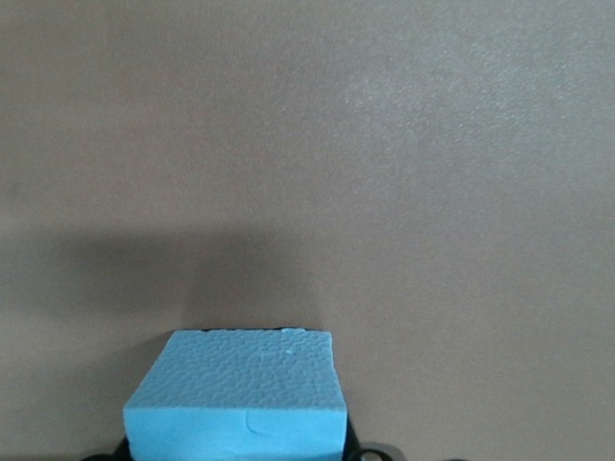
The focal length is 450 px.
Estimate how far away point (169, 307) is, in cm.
17.2
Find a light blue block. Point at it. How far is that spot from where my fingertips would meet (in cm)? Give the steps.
Where the fingertips would meet: pixel (246, 418), depth ≈ 16.4 cm
Light blue block: pixel (235, 418), depth ≈ 11.3 cm
Forward = object depth - fingertip depth = 11.3 - 16.4 = -5.1 cm
Right of the fingertips ≈ 0.1 cm
Down from the fingertips ≈ -1.8 cm
Total distance = √(forward² + right² + down²) = √((-5.1)² + 0.1² + (-1.8)²) = 5.4 cm
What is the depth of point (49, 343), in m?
0.176
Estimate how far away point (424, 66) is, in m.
0.155
